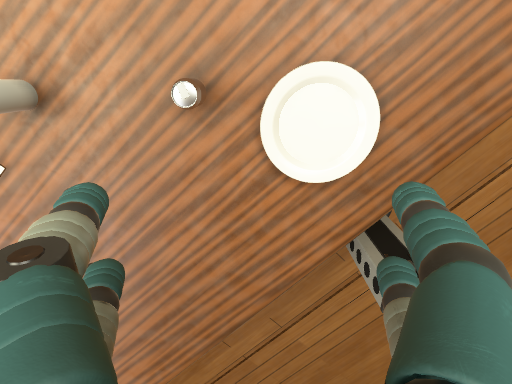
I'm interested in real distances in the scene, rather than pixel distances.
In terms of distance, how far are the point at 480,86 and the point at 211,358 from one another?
93.75 inches

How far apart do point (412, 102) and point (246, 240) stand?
1.497 feet

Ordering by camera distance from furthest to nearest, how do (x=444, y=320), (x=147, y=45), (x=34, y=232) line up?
(x=147, y=45) > (x=34, y=232) > (x=444, y=320)

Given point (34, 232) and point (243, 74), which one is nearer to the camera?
point (34, 232)

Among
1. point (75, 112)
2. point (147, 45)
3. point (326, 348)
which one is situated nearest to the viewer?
point (147, 45)

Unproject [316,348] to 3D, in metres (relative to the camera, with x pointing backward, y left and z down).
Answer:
(-2.203, -0.465, 1.202)

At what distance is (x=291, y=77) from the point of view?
0.534m

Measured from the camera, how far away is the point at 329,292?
6.592 ft

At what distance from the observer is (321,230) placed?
671 millimetres

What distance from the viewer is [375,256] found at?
1018 millimetres

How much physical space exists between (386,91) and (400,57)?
6.2 centimetres

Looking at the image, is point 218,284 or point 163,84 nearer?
point 163,84

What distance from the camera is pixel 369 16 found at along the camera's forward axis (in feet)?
1.685

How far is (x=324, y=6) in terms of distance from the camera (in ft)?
1.665

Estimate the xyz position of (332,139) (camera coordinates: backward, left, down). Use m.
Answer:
(-0.588, -0.157, -0.108)

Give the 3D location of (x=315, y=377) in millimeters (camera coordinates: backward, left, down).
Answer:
(-2320, -481, 1500)

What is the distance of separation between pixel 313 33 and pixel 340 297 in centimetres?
189.0

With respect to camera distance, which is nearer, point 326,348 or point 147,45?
point 147,45

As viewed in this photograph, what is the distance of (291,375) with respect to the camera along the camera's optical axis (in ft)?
7.576

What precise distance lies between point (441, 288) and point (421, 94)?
24.28 inches

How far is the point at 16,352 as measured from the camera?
0.145ft

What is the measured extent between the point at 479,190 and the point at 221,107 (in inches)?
72.87

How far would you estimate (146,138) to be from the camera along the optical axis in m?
0.589
